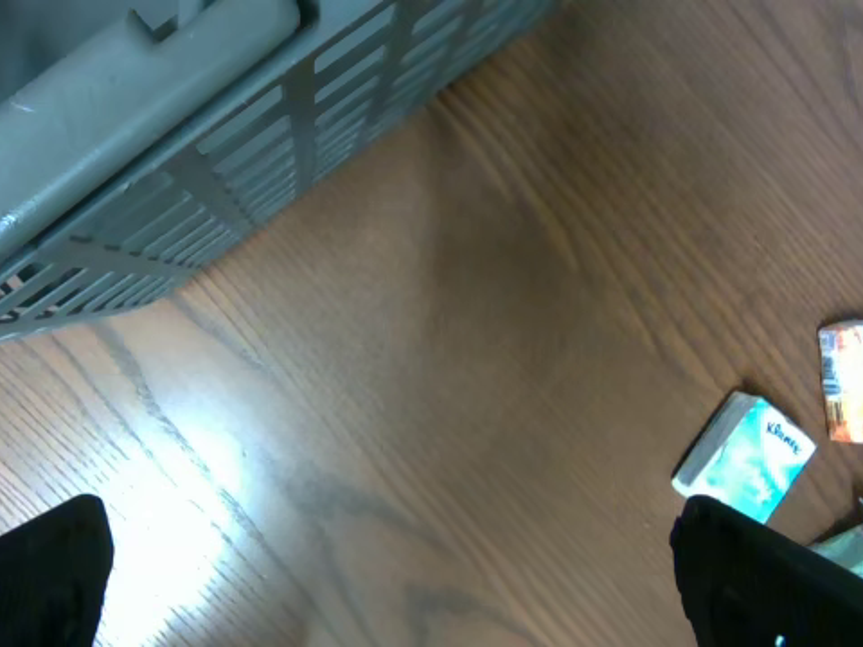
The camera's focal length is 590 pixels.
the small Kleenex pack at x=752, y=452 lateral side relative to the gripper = right
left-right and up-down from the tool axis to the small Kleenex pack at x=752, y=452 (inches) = right by 8.6, down by 5.9
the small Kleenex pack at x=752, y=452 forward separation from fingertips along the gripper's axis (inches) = 8.2
